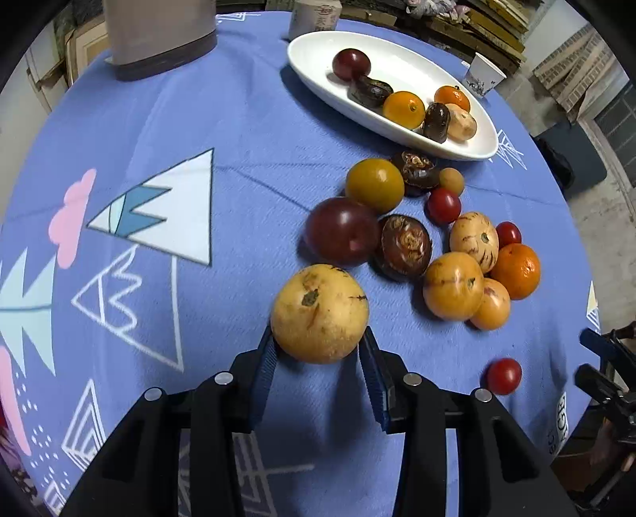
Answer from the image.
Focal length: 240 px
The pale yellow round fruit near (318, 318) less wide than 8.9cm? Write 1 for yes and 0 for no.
1
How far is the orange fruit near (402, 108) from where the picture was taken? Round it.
16cm
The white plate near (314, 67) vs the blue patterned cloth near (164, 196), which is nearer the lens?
The blue patterned cloth
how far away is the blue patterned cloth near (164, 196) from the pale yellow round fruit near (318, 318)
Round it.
13cm
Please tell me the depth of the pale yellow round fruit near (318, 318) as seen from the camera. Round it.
10cm
